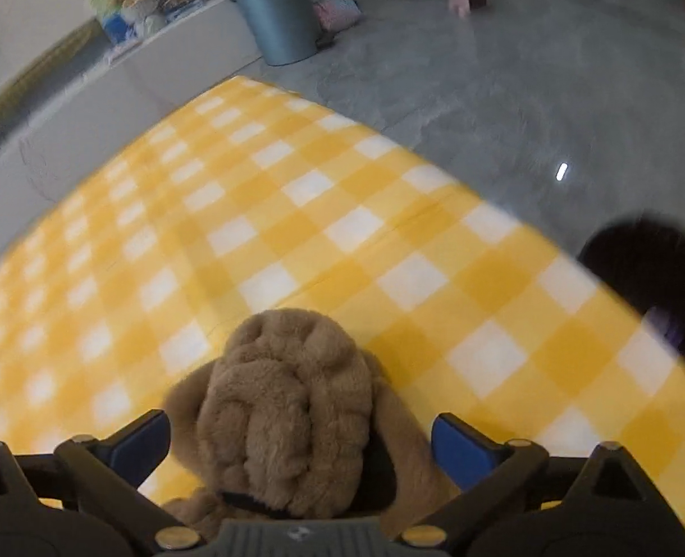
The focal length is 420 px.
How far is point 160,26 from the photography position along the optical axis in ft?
3.953

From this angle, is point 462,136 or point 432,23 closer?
point 462,136

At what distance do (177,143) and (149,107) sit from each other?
117.6cm

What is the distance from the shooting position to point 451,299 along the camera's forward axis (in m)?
0.194

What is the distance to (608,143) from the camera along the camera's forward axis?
746 mm

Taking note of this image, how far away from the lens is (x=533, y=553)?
0.158ft

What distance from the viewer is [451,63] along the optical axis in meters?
1.060

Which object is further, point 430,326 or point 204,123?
point 204,123

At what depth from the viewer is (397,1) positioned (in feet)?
4.874

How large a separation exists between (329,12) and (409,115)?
2.359ft

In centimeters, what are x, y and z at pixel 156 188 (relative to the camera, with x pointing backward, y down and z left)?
(-32.3, -7.8, 15.4)

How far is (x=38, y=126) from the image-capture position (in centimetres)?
107.3

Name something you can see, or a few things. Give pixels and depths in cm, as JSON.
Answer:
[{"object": "grey bin", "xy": [275, 11], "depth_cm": 116.0}, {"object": "plush dog", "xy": [287, 421], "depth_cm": 10.5}]

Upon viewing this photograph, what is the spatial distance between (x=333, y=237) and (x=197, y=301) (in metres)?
0.087

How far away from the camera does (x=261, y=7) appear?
114.1 centimetres

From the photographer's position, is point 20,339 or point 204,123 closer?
point 20,339

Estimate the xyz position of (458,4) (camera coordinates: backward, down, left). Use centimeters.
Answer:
(-126.4, -101.2, -44.7)

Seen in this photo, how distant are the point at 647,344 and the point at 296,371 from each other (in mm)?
157
